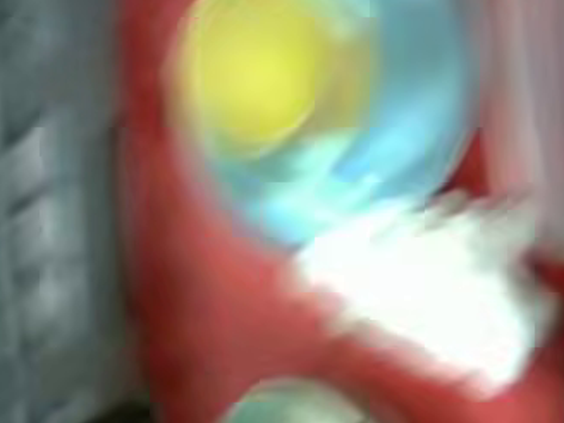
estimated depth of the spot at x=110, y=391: 411 mm.
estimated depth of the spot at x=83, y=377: 398 mm.
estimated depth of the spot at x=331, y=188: 298 mm.
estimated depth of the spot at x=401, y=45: 264 mm.
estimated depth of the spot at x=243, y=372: 362 mm.
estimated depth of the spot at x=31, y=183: 387 mm.
